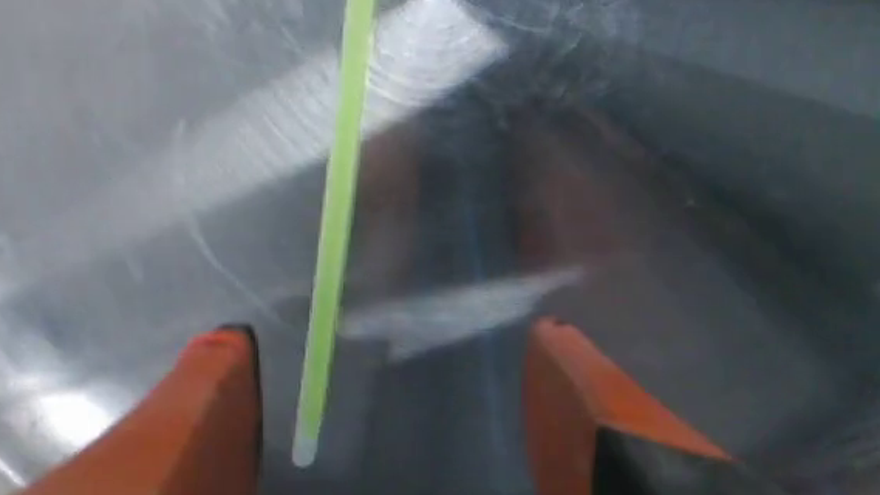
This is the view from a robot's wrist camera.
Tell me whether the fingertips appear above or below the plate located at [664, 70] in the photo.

Below.

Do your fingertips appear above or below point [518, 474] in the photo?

Above.

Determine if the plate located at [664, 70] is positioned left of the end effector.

No.

